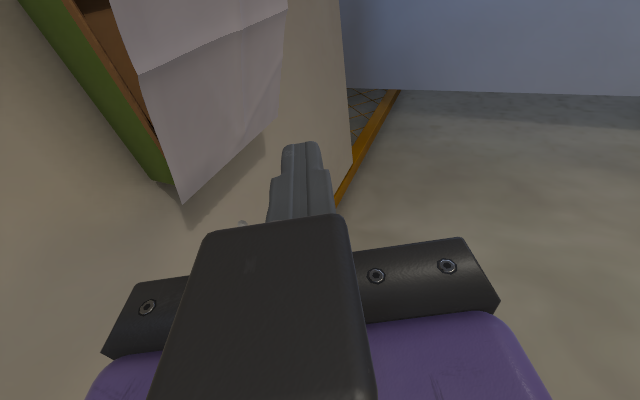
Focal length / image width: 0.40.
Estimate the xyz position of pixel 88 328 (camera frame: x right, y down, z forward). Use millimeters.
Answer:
(-169, 94, 196)

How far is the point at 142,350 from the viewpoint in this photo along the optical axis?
0.211 ft

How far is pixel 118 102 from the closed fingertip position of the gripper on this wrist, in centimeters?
11.9

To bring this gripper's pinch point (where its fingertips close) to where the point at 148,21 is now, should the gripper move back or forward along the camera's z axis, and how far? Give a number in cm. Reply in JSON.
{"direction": "back", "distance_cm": 4.2}

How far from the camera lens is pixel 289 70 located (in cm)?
36.3

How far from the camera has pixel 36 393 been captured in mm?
175

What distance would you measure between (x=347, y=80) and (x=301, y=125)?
562mm

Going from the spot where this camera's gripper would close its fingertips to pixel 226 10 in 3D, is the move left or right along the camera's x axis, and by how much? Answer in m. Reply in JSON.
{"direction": "left", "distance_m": 0.043}

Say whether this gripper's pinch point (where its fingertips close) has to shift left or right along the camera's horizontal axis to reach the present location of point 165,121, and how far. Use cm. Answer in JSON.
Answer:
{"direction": "left", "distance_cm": 7.5}

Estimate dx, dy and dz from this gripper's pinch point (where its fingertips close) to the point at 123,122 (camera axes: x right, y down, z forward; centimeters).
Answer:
(-11.9, -2.9, 1.8)

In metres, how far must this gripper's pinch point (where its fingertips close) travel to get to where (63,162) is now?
0.150

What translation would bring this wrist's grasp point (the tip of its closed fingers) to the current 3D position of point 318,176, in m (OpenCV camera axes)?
(0.008, 0.011, -0.037)

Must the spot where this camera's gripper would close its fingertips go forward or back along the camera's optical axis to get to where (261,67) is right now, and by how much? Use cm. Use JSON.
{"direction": "forward", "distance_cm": 5.3}

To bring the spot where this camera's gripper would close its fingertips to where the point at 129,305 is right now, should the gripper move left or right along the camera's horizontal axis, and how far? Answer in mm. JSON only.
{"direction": "left", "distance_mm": 43}

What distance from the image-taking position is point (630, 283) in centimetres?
40.5

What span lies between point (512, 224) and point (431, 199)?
0.504 feet

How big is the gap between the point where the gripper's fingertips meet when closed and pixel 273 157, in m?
0.219

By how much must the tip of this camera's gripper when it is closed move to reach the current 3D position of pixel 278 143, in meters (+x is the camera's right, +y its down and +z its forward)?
(-0.048, -0.057, 0.214)

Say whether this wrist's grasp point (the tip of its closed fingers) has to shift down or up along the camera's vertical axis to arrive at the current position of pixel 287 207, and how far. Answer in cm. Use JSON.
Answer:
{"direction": "down", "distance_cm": 2.4}

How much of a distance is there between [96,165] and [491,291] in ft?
0.755
